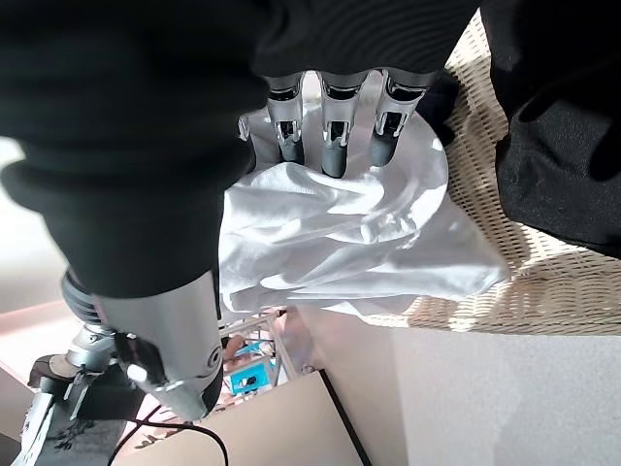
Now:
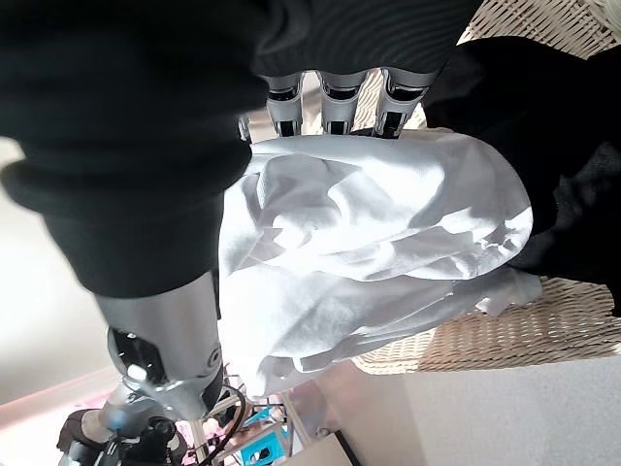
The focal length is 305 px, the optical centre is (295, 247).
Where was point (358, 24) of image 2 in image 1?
on the gripper
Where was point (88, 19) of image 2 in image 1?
on the gripper
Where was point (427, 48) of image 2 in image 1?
on the gripper
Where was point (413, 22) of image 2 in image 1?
on the gripper
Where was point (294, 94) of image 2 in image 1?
on the gripper
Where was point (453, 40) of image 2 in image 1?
on the gripper
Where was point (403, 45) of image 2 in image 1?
on the gripper
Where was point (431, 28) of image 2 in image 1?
on the gripper
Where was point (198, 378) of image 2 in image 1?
on the gripper
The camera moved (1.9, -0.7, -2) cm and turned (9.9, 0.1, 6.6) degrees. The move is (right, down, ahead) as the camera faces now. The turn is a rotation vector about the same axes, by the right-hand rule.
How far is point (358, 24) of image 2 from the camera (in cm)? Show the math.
Match in image 1: it moves with the camera, so can't triangulate
Depth by eye ≈ 7.0 cm
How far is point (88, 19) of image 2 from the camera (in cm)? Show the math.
Match in image 1: it moves with the camera, so can't triangulate
Depth by eye ≈ 4.1 cm
